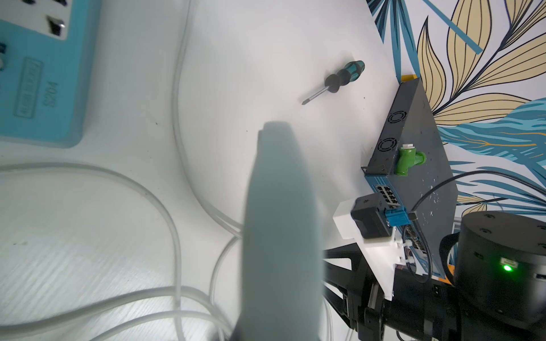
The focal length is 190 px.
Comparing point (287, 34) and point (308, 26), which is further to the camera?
point (308, 26)

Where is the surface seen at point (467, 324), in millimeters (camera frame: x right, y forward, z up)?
(172, 168, -128)

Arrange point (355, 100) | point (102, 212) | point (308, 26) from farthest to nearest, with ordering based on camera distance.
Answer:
1. point (355, 100)
2. point (308, 26)
3. point (102, 212)

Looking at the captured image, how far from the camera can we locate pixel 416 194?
43.2 cm

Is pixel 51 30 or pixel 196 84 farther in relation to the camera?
pixel 196 84

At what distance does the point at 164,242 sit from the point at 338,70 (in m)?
0.36

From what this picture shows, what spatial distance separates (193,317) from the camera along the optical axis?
0.618 feet

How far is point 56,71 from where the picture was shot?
0.394ft

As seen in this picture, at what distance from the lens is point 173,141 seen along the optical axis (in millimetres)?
184

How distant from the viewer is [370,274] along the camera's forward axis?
223 mm

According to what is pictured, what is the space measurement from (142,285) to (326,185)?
259 millimetres

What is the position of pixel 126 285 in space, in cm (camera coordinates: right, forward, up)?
(-12.2, 16.0, -9.1)

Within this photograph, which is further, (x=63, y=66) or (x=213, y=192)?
(x=213, y=192)

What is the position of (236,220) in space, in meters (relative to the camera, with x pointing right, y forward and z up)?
(-0.042, 0.219, -0.055)

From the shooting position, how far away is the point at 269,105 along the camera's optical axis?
25.0 cm

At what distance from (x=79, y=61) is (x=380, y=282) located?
316 millimetres

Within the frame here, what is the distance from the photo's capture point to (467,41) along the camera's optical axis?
0.39 metres

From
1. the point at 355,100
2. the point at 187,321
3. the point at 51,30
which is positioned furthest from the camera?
the point at 355,100

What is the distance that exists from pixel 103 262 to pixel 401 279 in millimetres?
290

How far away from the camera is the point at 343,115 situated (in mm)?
347

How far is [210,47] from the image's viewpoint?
20.7cm

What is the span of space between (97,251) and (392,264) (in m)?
0.27

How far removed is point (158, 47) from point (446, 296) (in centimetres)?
35.8
